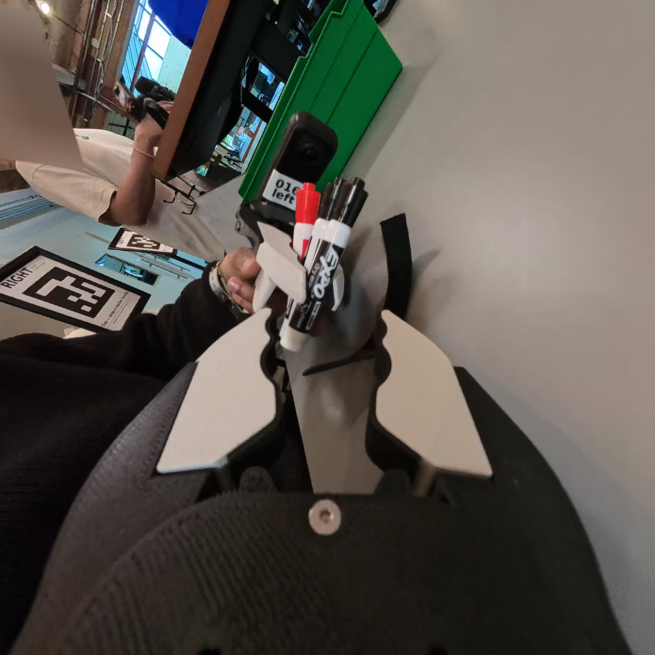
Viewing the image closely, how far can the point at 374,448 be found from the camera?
76 mm

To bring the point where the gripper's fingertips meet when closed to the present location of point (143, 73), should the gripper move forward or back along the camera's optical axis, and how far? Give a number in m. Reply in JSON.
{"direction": "forward", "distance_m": 4.469}

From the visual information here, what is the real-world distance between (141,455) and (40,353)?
0.367 metres

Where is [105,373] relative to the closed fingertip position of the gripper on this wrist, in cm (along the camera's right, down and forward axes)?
(-24.7, 5.8, 16.2)

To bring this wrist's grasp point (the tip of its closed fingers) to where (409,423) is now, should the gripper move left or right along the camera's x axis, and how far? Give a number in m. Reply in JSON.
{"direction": "right", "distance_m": 0.022}

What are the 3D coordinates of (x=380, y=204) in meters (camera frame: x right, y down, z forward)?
(0.052, -0.122, 0.273)

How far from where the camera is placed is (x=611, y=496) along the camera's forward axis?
87 millimetres

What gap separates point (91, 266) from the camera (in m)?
3.970

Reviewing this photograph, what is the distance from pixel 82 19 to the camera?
3.940 meters

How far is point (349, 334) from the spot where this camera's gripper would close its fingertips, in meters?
0.094

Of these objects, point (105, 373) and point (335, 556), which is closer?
point (335, 556)

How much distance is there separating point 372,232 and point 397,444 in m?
0.235

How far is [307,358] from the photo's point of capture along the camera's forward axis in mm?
282

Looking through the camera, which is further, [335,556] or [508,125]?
[508,125]

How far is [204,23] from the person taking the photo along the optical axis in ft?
1.726

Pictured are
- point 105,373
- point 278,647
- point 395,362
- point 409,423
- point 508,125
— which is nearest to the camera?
point 278,647

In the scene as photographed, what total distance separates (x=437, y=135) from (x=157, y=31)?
679.7cm

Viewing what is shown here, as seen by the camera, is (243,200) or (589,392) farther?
(243,200)

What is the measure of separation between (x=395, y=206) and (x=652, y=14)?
156mm

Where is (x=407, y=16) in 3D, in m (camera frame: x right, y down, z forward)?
(0.118, -0.455, 0.402)

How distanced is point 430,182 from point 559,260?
13.3cm

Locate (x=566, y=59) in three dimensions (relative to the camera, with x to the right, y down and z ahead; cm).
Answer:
(13.7, -15.3, 15.7)

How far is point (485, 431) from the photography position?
0.235 feet

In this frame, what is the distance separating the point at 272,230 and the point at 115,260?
213.22 inches

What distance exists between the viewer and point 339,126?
36.1 centimetres

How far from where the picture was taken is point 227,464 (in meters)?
0.063

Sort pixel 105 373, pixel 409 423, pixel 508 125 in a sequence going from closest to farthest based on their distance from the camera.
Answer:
pixel 409 423, pixel 508 125, pixel 105 373
